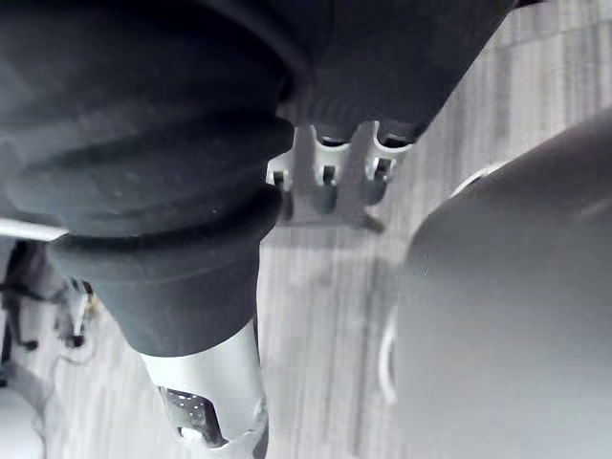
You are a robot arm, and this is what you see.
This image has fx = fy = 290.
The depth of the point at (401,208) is 604 millimetres.
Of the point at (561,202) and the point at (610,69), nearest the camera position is the point at (561,202).
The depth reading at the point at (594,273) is 98 millimetres.
